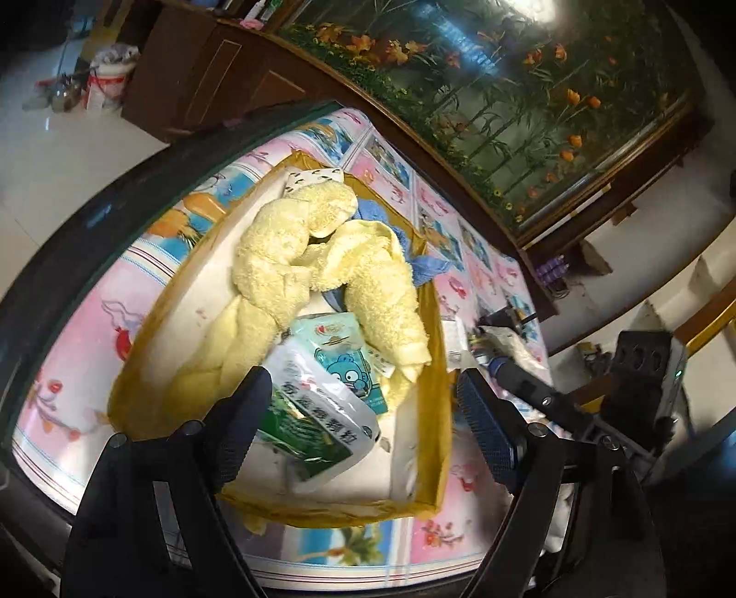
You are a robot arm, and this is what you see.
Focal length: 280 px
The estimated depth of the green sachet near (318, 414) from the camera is 5.0 in.
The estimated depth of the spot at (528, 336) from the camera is 22.6 in.
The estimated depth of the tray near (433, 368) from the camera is 8.5 in.
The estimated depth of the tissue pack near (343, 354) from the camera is 7.3 in.
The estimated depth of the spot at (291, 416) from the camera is 5.1 in.
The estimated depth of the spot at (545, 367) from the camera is 21.7 in.
